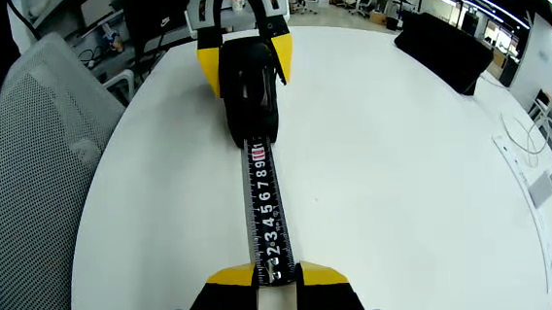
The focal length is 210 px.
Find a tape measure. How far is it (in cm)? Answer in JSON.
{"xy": [268, 234], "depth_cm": 13.0}
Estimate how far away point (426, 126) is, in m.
0.197
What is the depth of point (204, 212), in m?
0.150
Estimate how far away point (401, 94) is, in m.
0.236
